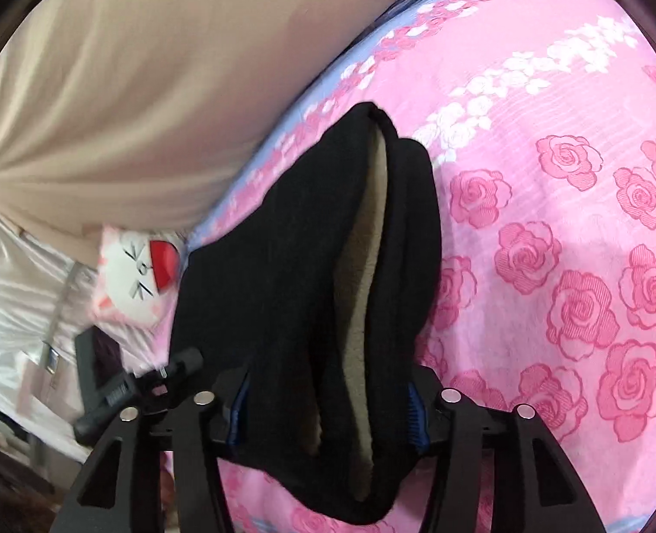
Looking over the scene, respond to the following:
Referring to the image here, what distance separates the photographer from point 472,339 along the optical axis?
0.097 metres

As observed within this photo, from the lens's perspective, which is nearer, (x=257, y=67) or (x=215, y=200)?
(x=257, y=67)

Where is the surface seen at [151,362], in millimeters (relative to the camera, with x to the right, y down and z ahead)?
(-653, 344, 792)

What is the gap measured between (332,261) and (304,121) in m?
0.400

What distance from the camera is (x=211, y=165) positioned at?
0.564 m

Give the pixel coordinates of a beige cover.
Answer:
(122, 101)

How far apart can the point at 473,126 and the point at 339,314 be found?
5.61 inches

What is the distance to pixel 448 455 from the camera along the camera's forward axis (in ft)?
0.166

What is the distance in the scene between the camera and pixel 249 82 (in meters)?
0.369

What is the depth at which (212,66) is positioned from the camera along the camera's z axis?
1.044ft

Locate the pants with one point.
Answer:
(291,265)

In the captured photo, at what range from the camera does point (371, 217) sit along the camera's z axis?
110mm

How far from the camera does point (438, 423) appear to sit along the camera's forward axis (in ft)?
0.213

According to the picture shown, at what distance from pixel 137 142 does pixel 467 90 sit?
56.5 centimetres

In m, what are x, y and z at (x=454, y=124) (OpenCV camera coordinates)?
(0.085, -0.096, 0.148)

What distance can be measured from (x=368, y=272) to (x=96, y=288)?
1048 mm

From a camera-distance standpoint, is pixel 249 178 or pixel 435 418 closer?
pixel 435 418

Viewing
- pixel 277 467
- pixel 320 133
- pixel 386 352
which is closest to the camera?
pixel 277 467

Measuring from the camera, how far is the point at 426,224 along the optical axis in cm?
11.8
